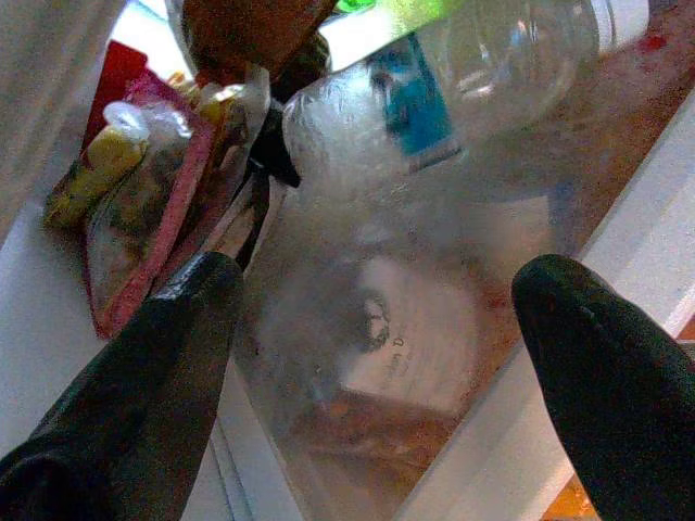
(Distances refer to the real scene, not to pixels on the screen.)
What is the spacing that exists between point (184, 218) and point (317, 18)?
0.15 metres

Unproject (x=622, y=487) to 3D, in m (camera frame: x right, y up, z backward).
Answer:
(0.041, -0.035, -0.067)

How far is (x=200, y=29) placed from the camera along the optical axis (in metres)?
0.26

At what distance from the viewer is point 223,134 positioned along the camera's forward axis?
0.965 feet

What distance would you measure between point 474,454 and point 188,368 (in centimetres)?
9.6

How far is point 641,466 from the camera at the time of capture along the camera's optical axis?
0.06 meters

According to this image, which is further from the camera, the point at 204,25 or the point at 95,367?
the point at 204,25

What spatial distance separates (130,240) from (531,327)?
0.29 meters

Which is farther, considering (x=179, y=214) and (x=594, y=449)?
(x=179, y=214)

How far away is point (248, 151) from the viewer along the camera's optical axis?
0.29m

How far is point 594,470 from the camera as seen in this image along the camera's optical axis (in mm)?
74

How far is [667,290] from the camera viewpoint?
0.12 m

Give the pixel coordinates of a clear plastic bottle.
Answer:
(436, 99)

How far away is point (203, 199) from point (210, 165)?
2.3cm

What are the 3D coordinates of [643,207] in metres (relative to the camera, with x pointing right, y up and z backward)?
(0.082, 0.014, -0.123)

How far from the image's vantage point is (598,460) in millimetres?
72

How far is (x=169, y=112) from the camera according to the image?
0.31 metres
